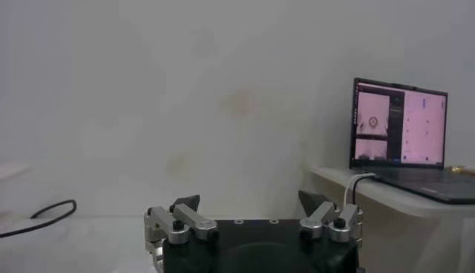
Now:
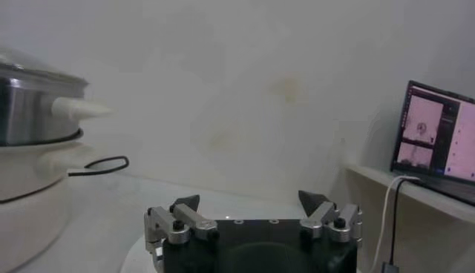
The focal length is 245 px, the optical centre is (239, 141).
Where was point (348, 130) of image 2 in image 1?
[305, 133]
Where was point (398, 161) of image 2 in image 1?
[356, 157]
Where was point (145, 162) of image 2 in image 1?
[98, 201]
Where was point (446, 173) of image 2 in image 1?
[402, 161]
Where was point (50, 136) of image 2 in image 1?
out of view
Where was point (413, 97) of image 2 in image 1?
[360, 93]
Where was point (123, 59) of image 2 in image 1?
[58, 97]
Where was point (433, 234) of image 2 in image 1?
[402, 220]
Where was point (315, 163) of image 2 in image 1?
[278, 172]
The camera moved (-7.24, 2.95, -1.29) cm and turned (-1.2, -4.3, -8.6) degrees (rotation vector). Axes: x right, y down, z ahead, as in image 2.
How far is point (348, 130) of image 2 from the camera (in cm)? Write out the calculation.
Match in image 1: (305, 133)
Lens distortion: small
Corrected for the turn = (305, 133) rotated by (1.2, 4.3, 8.6) degrees = (326, 139)
Parallax in x = 326 - 348 = -22 px
Pixels from centre = 326 - 239 = 87 px
Depth = (focal length * move right - pixels from centre * move ahead) / parallax = (245 * (-7.24) - 87 * (-1.29)) / (-22) = (-1773.8 - (-112.23)) / (-22) = -1661.57 / (-22) = 75.5 cm
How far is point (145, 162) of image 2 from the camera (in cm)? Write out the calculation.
Match in image 1: (98, 201)
Lens distortion: small
Corrected for the turn = (98, 201) rotated by (1.2, 4.3, 8.6) degrees = (115, 174)
Parallax in x = 115 - 145 = -30 px
Pixels from centre = 115 - 239 = -124 px
Depth = (focal length * move right - pixels from centre * move ahead) / parallax = (245 * (-7.24) - (-124) * (-1.29)) / (-30) = (-1773.8 - 159.96) / (-30) = -1933.76 / (-30) = 64.5 cm
